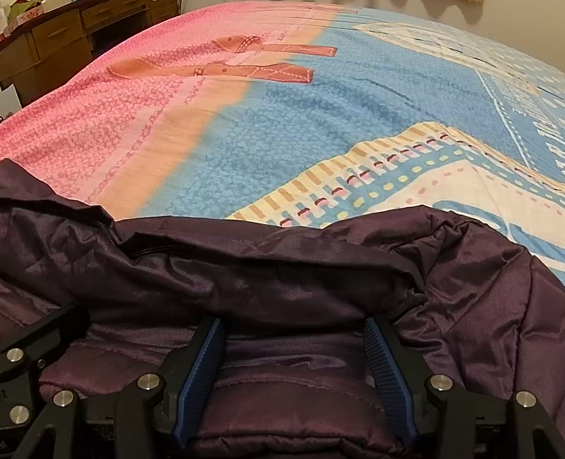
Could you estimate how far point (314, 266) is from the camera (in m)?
0.102

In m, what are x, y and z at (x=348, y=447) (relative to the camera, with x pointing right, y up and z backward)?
(0.017, -0.058, -0.066)

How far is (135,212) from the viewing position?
0.172 metres

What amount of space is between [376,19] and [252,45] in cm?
41.2

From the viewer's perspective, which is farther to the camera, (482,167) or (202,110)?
(202,110)

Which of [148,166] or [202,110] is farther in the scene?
[202,110]

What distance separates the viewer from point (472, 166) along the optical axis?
179mm

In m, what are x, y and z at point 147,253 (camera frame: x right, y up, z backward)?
(-0.053, -0.009, -0.113)

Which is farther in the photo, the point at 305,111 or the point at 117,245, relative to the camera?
the point at 305,111

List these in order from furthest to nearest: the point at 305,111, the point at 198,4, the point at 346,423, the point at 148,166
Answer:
the point at 198,4 → the point at 305,111 → the point at 148,166 → the point at 346,423

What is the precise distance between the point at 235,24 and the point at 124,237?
1.775ft

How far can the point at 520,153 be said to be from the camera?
0.198m

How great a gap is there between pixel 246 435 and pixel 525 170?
9.99 inches

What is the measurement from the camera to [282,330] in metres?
0.108

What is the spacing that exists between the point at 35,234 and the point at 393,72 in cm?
35.6

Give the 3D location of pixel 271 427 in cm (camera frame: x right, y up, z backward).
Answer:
(-0.3, -5.2, -6.9)

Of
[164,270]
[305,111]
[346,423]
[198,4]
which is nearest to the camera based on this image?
[346,423]

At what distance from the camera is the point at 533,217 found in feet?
0.485

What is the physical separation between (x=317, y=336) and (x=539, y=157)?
25.8 centimetres

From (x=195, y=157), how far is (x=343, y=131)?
10.5 centimetres

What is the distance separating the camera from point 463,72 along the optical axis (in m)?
0.328

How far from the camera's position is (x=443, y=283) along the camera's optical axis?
0.365 feet

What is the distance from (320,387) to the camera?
88 mm
